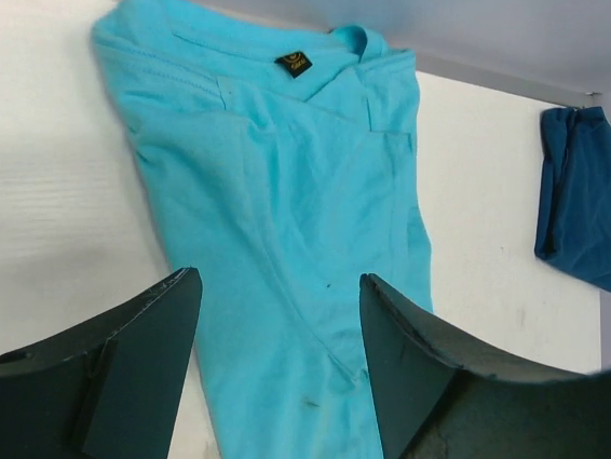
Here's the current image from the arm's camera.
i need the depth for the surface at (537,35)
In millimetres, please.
367
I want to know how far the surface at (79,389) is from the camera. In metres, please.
0.067
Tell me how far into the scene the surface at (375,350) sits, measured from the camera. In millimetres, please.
122
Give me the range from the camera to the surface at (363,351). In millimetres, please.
322
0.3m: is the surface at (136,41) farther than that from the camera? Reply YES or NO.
NO
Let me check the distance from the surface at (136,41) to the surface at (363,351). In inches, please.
10.0
